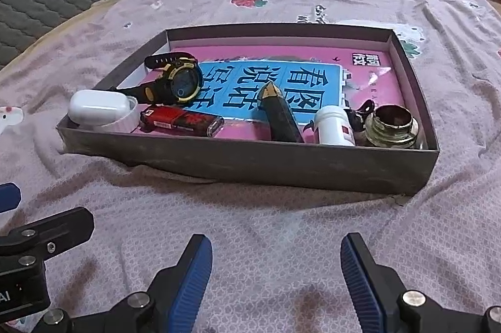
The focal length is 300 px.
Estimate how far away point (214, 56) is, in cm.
35.1
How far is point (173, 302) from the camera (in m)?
0.077
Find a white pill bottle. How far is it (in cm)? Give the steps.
Location: (331, 125)
Endpoints: (314, 125), (350, 125)
Size in the image = 350 - 314 = 36 px
Actual size: about 2.4 cm
Depth = focal length * actual size / size in the image = 300 * 2.4 / 36 = 20.0 cm
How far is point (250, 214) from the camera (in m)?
0.196
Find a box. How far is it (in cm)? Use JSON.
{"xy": [373, 170], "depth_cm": 18.0}
